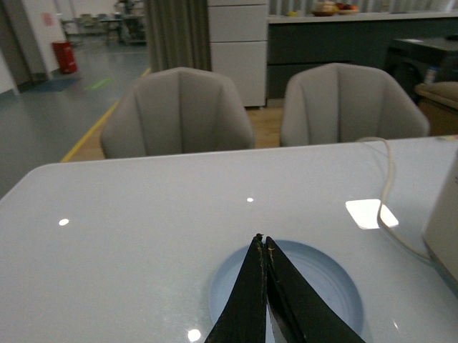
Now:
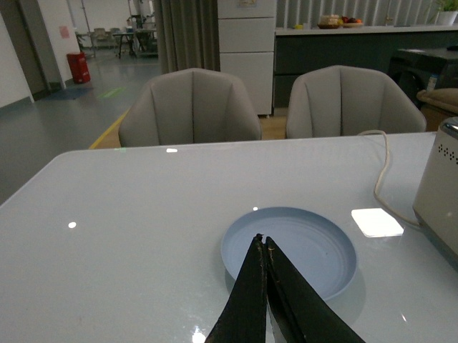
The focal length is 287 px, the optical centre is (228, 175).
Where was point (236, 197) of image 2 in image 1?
[227, 222]
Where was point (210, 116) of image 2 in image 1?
[199, 120]
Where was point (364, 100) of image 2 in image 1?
[363, 101]
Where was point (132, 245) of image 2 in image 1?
[110, 288]
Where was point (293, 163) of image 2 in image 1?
[288, 177]
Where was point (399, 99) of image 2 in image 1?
[400, 100]
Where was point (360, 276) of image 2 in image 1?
[366, 327]
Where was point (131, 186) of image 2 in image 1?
[112, 209]
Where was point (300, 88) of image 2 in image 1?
[296, 89]
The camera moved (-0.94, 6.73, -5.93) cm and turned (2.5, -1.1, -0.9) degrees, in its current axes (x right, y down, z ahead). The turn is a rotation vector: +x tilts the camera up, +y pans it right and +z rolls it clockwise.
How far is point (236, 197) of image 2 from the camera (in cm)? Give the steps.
Match in image 1: (227, 222)
Lens distortion: small
With the camera's turn undone = (227, 222) rotated by (-2.5, 1.1, 0.9) degrees = (232, 235)
Disparity in y = 235 - 197 = 38 px
Pixels from centre = 235 - 175 = 60 px
Depth = (focal length * move down - pixels from centre * move ahead) / disparity = (287 * 6.73 - 60 * (-5.93)) / 38 = (1931.51 - (-355.8)) / 38 = 2287.31 / 38 = 60.2 cm
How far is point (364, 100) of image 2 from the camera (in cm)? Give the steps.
Match in image 1: (363, 101)
Lens distortion: small
With the camera's turn undone = (363, 101) rotated by (-2.5, 1.1, 0.9) degrees = (369, 116)
Disparity in y = 116 - 100 = 16 px
Pixels from centre = 116 - 175 = -59 px
Depth = (focal length * move down - pixels from centre * move ahead) / disparity = (287 * 6.73 - (-59) * (-5.93)) / 16 = (1931.51 - 349.87) / 16 = 1581.64 / 16 = 98.9 cm
